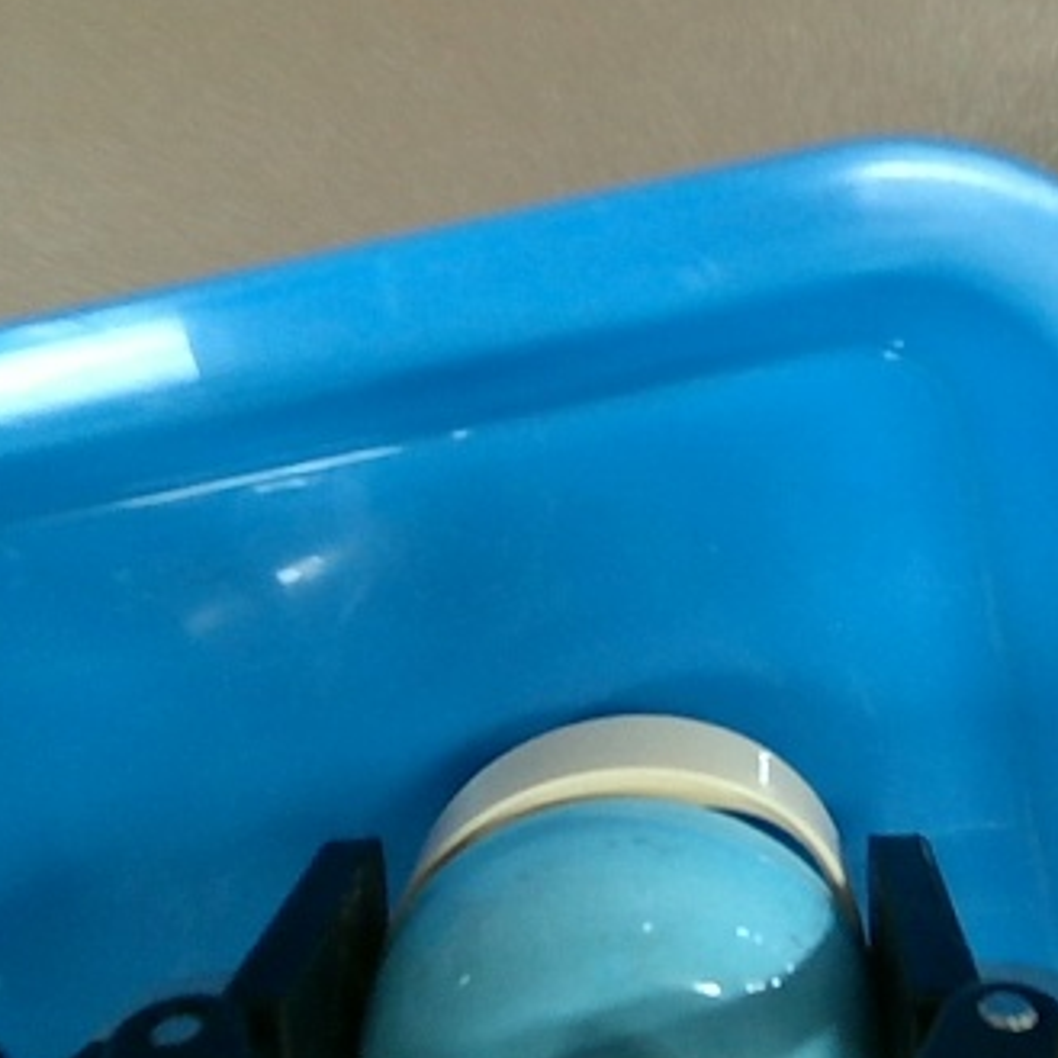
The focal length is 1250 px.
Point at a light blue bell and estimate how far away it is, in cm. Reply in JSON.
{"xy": [619, 959], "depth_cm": 12.5}
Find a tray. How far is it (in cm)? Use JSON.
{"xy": [474, 271], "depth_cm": 12.7}
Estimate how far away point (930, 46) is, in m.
0.157
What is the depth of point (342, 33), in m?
0.158
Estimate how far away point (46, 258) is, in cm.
16.2
